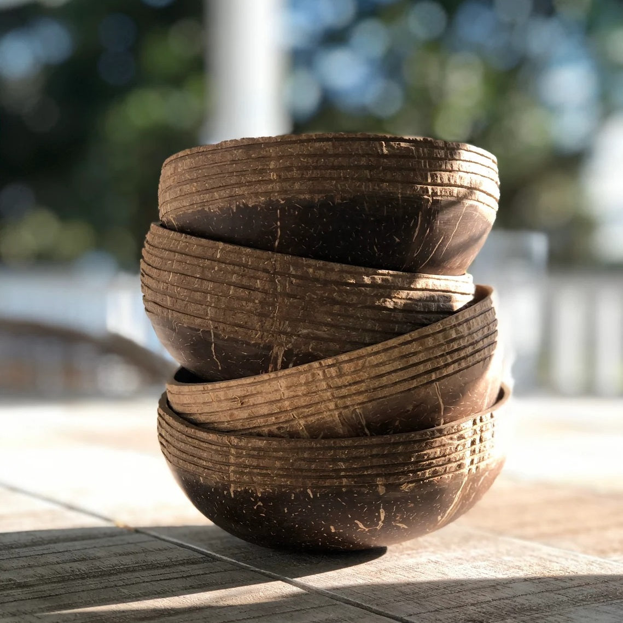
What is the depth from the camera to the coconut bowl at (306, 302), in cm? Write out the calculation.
Opposite edges: (142, 249), (470, 302)
Actual span parallel to the image plane ≈ 11.7 cm
Apparent span = √((470 - 142)² + (302 - 249)²) = 332 px
Focal length ≈ 880 px
Distance from the camera = focal length × actual span / apparent span = 880 × 11.7 / 332 = 31.0 cm
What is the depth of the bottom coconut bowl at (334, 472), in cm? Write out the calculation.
Opposite edges: (169, 468), (504, 459)
Actual span parallel to the image plane ≈ 12.3 cm
Apparent span = √((504 - 169)² + (468 - 459)²) = 335 px
Distance from the camera = focal length × actual span / apparent span = 880 × 12.3 / 335 = 32.3 cm
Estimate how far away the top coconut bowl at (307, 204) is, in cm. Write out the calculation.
Opposite edges: (159, 174), (498, 211)
Actual span parallel to the image plane ≈ 12.0 cm
Apparent span = √((498 - 159)² + (211 - 174)²) = 341 px
Distance from the camera = focal length × actual span / apparent span = 880 × 12.0 / 341 = 31.0 cm
